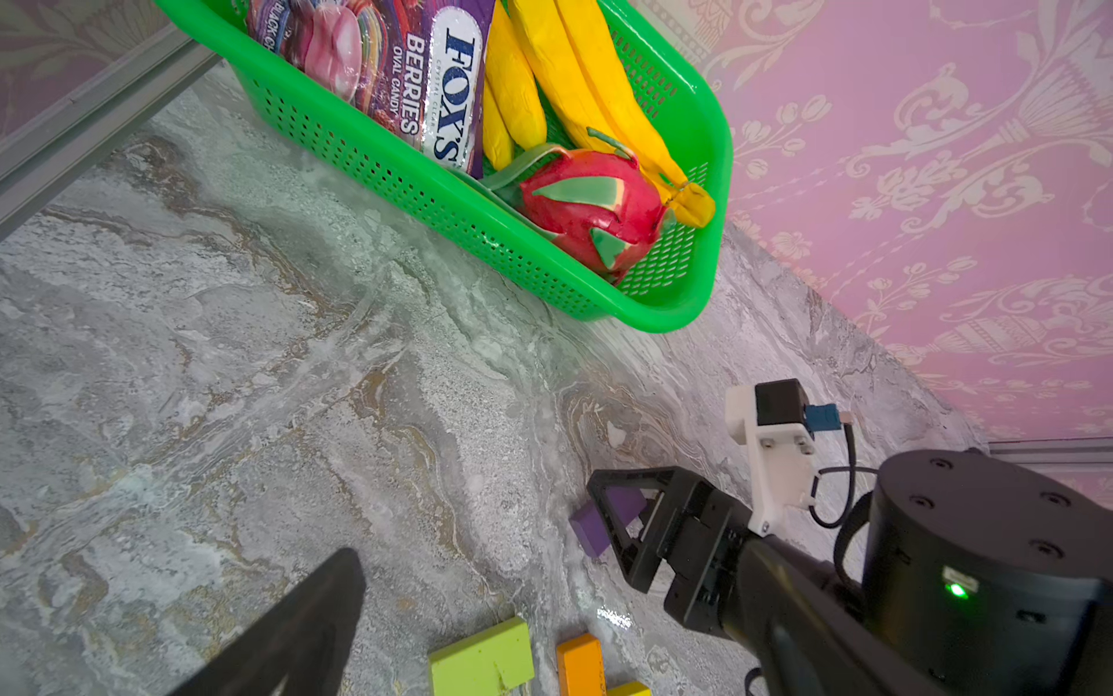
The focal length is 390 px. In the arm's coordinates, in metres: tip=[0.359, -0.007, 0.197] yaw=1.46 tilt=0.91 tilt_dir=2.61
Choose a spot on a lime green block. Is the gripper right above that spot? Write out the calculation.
Lime green block: at (481, 665)
Spot straight below the gripper: (416, 517)
Error right in the image ≈ 0.042 m
Error up in the image ≈ -0.076 m
Image right, in the arm's axes = (cos(yaw), sin(yaw)) = (cos(1.46), sin(1.46)) = (0.111, 0.994)
Image up, in the arm's axes = (-sin(yaw), cos(yaw)) = (-0.994, 0.111)
Move = error right × image right + error up × image up = 0.042 × (0.111, 0.994) + (-0.076) × (-0.994, 0.111) = (0.080, 0.033) m
Target = tip + move = (0.359, -0.007) + (0.080, 0.033) = (0.439, 0.026) m
Length of the move = √(0.080² + 0.033²) = 0.087 m
Lined up (within 0.02 m)? 0.087 ≥ 0.02, so no
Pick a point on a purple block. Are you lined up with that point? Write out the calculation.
Purple block: at (581, 525)
Spot straight below the gripper: (416, 517)
Error right in the image ≈ 0.111 m
Error up in the image ≈ -0.007 m
Image right, in the arm's axes = (cos(yaw), sin(yaw)) = (cos(1.46), sin(1.46)) = (0.111, 0.994)
Image up, in the arm's axes = (-sin(yaw), cos(yaw)) = (-0.994, 0.111)
Move = error right × image right + error up × image up = 0.111 × (0.111, 0.994) + (-0.007) × (-0.994, 0.111) = (0.019, 0.110) m
Target = tip + move = (0.359, -0.007) + (0.019, 0.110) = (0.378, 0.103) m
Length of the move = √(0.019² + 0.110²) = 0.112 m
Lined up (within 0.02 m)? 0.112 ≥ 0.02, so no
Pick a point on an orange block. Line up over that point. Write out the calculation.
Orange block: at (577, 653)
Spot straight below the gripper: (416, 517)
Error right in the image ≈ 0.108 m
Error up in the image ≈ -0.079 m
Image right, in the arm's axes = (cos(yaw), sin(yaw)) = (cos(1.46), sin(1.46)) = (0.111, 0.994)
Image up, in the arm's axes = (-sin(yaw), cos(yaw)) = (-0.994, 0.111)
Move = error right × image right + error up × image up = 0.108 × (0.111, 0.994) + (-0.079) × (-0.994, 0.111) = (0.091, 0.099) m
Target = tip + move = (0.359, -0.007) + (0.091, 0.099) = (0.450, 0.092) m
Length of the move = √(0.091² + 0.099²) = 0.134 m
Lined up before the move (within 0.02 m)? 0.134 ≥ 0.02, so no
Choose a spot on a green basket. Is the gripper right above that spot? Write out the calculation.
Green basket: at (662, 296)
Spot straight below the gripper: (416, 517)
Error right in the image ≈ 0.155 m
Error up in the image ≈ 0.148 m
Image right, in the arm's axes = (cos(yaw), sin(yaw)) = (cos(1.46), sin(1.46)) = (0.111, 0.994)
Image up, in the arm's axes = (-sin(yaw), cos(yaw)) = (-0.994, 0.111)
Move = error right × image right + error up × image up = 0.155 × (0.111, 0.994) + 0.148 × (-0.994, 0.111) = (-0.130, 0.170) m
Target = tip + move = (0.359, -0.007) + (-0.130, 0.170) = (0.229, 0.163) m
Length of the move = √((-0.130)² + 0.170²) = 0.214 m
Lined up (within 0.02 m)? 0.214 ≥ 0.02, so no
